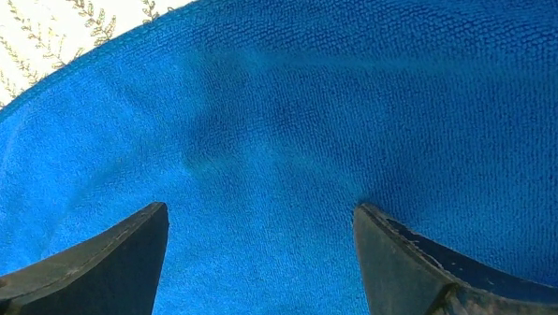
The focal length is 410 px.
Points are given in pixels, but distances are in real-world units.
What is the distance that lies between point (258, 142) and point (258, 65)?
0.099ft

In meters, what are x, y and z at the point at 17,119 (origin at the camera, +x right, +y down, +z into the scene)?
(-0.136, -0.020, 0.204)

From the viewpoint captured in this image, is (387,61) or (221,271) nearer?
(387,61)

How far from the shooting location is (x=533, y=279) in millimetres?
140

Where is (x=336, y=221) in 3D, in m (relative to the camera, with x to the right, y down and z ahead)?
(0.022, 0.025, 0.160)

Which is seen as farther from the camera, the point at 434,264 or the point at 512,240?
the point at 512,240

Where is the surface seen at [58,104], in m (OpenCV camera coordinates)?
(-0.104, -0.025, 0.187)

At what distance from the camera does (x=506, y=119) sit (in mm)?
121

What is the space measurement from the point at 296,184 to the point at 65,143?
121 millimetres

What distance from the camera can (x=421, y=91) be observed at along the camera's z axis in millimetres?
127

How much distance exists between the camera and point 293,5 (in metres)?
0.129

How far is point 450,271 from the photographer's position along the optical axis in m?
0.084

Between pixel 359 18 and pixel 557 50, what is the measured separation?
5.3 cm

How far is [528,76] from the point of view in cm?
11.4

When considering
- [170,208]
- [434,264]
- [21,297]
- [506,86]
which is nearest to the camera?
[21,297]

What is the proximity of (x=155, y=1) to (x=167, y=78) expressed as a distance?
0.094ft

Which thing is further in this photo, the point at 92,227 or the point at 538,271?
the point at 92,227

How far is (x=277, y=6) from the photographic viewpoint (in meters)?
0.131

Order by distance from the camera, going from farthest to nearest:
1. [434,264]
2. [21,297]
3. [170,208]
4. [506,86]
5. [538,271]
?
[170,208] > [538,271] > [506,86] > [434,264] > [21,297]

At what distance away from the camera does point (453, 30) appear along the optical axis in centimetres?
11.3

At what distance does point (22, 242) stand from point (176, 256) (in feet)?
0.417

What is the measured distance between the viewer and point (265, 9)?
13.3 cm

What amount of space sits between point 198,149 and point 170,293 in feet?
0.314
